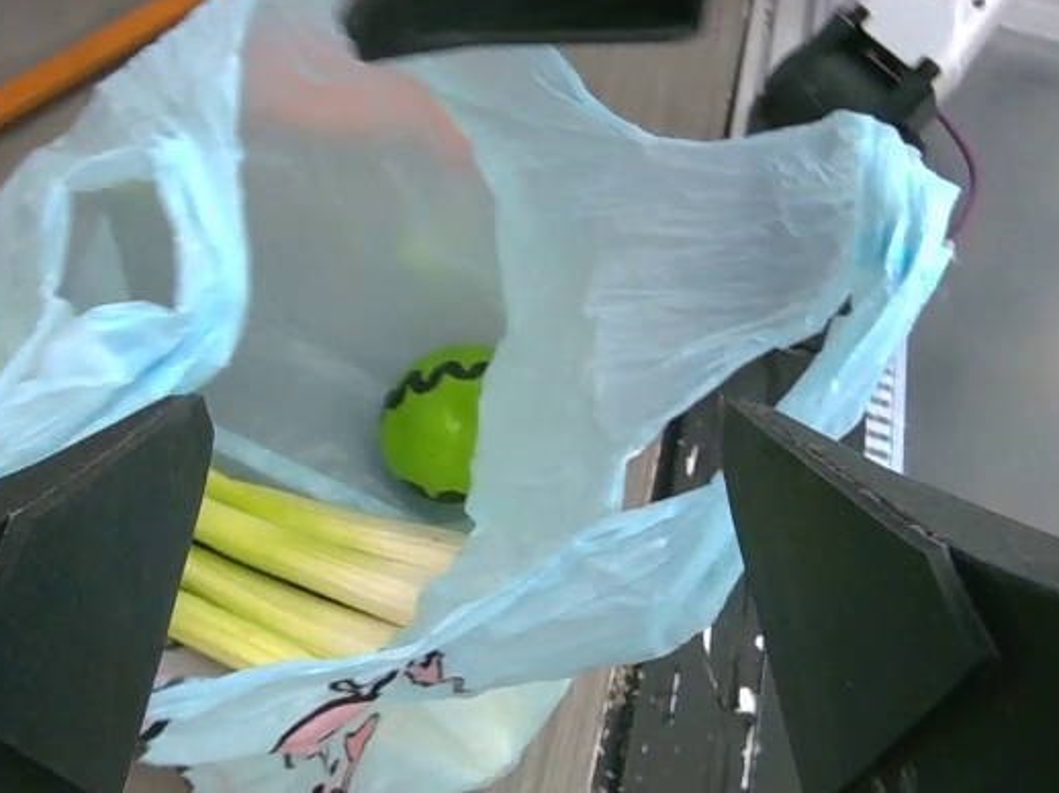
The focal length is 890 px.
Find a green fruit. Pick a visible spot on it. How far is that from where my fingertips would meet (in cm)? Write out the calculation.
Where the fingertips would meet: pixel (459, 413), depth ≈ 14.9 cm
Green fruit: pixel (440, 417), depth ≈ 41.4 cm
Ahead = object depth - fingertip depth = 41.4 - 14.9 = 26.5 cm
Right of the fingertips ≈ -1.5 cm
Down from the fingertips ≈ 3.5 cm
Distance = sqrt(ahead^2 + right^2 + down^2) = sqrt(26.5^2 + (-1.5)^2 + 3.5^2) = 26.8 cm
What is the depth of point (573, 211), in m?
0.302
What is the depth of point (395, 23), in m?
0.197
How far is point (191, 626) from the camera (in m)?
0.396
